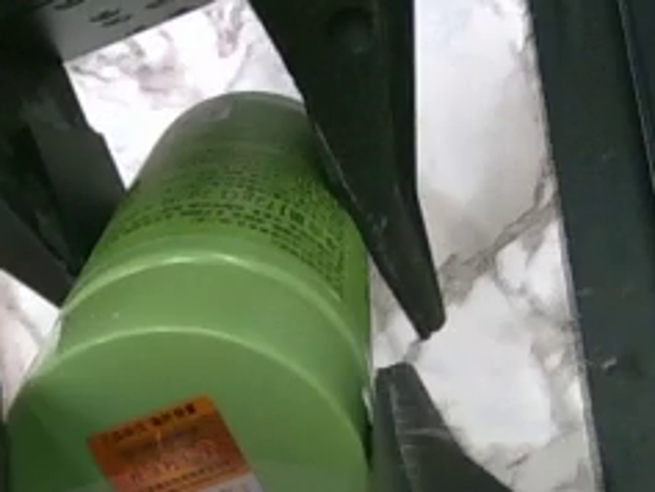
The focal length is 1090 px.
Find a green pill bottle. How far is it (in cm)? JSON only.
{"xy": [186, 424], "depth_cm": 13.7}
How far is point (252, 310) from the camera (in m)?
0.139
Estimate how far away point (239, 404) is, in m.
0.135
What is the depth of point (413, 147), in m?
0.204
